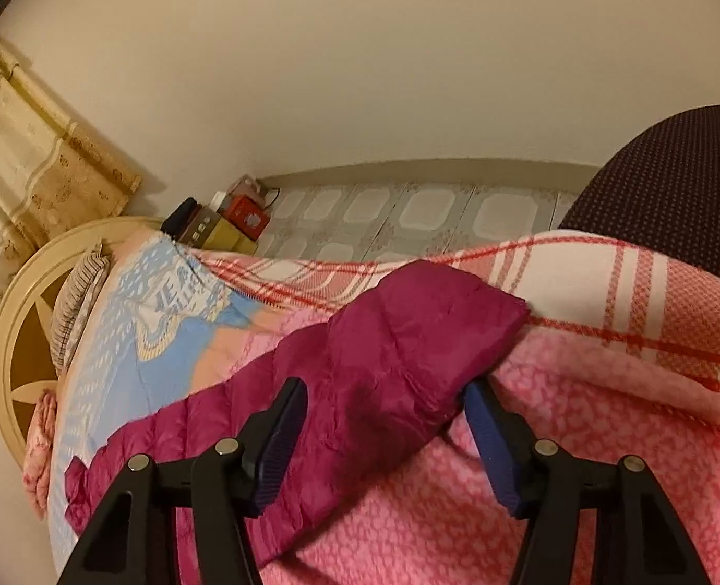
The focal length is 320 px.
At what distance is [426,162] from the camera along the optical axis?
3.431ft

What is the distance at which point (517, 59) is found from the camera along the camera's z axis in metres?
0.51

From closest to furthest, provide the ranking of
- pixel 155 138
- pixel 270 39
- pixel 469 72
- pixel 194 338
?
pixel 194 338 → pixel 469 72 → pixel 270 39 → pixel 155 138

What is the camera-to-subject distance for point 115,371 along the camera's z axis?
485mm

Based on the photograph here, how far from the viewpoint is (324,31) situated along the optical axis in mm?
680

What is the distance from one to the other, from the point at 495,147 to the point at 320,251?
0.79 metres

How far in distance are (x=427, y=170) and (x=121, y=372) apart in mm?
1089

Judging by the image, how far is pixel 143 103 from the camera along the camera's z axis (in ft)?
3.91

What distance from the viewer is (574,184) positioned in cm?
74.8

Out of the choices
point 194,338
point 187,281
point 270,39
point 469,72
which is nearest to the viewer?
point 194,338

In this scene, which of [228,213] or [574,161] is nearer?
[574,161]

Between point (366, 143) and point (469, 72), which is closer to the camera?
point (469, 72)

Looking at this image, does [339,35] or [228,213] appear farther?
[228,213]

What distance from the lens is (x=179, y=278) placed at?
49.7 cm

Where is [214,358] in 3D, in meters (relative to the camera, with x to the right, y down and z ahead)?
(-0.150, 0.066, 0.300)

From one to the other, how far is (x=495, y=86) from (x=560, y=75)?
173 mm

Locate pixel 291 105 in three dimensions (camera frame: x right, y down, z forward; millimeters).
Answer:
(-270, -710, 1051)

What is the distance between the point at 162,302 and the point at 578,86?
3.100 feet

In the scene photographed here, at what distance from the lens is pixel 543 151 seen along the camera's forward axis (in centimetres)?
71.0

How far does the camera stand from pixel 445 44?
0.57 metres

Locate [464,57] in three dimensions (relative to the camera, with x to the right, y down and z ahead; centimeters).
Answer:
(23.5, -56.7, 58.4)

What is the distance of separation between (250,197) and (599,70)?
169.0 cm

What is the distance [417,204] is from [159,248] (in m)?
0.88
